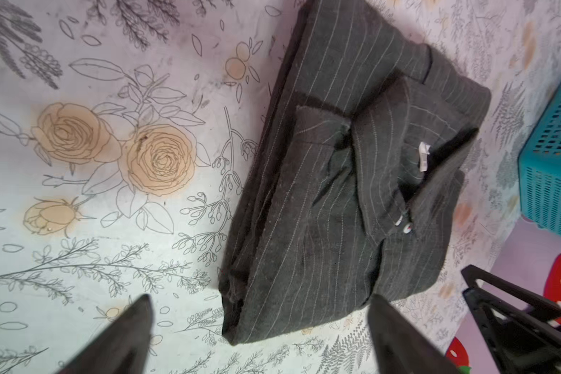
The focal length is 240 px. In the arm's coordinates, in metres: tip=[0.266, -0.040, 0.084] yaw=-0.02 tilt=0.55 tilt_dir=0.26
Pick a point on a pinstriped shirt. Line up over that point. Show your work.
Pinstriped shirt: pixel (356, 185)
Going straight down, the gripper lands at: (200, 218)
Gap right in the image: about 0.107 m
Gap up in the image: about 0.010 m
Image right, in the arm's axes = (cos(yaw), sin(yaw)) = (cos(-0.02), sin(-0.02)) = (1.000, -0.020)
Image up, in the arm's axes = (-sin(yaw), cos(yaw)) = (0.020, 1.000)
Move = gap right * image right + gap up * image up = 0.107 * (1.000, -0.020) + 0.010 * (0.020, 1.000) = (0.107, 0.008) m
Target = tip + move = (0.266, -0.040) + (0.107, 0.008) = (0.373, -0.032) m
Length of the move = sqrt(0.107^2 + 0.008^2) = 0.107 m
Lined up to begin with (within 0.02 m)? 0.107 >= 0.02, so no
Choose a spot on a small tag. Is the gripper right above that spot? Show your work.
Small tag: pixel (423, 155)
Going straight down, the gripper lands at: (200, 218)
Gap right in the image: about 0.177 m
Gap up in the image: about 0.024 m
Image right, in the arm's axes = (cos(yaw), sin(yaw)) = (cos(-0.02), sin(-0.02)) = (1.000, -0.020)
Image up, in the arm's axes = (-sin(yaw), cos(yaw)) = (0.020, 1.000)
Move = gap right * image right + gap up * image up = 0.177 * (1.000, -0.020) + 0.024 * (0.020, 1.000) = (0.177, 0.020) m
Target = tip + move = (0.266, -0.040) + (0.177, 0.020) = (0.443, -0.020) m
Length of the move = sqrt(0.177^2 + 0.020^2) = 0.178 m
Lined up (within 0.02 m)? 0.178 >= 0.02, so no
